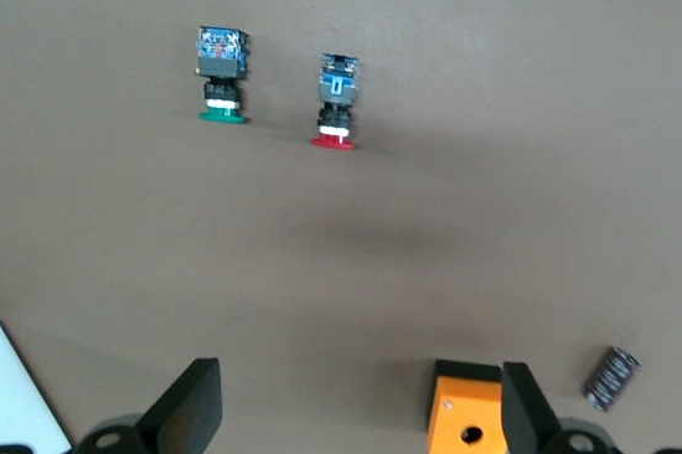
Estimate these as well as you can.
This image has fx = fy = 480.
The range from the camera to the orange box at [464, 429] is 46.3 centimeters.
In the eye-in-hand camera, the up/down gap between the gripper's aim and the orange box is 19.7 centimeters down.
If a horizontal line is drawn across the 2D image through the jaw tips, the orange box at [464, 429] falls below it.
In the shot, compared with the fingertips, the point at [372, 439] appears lower.
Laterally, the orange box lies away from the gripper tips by 7.8 centimeters right.
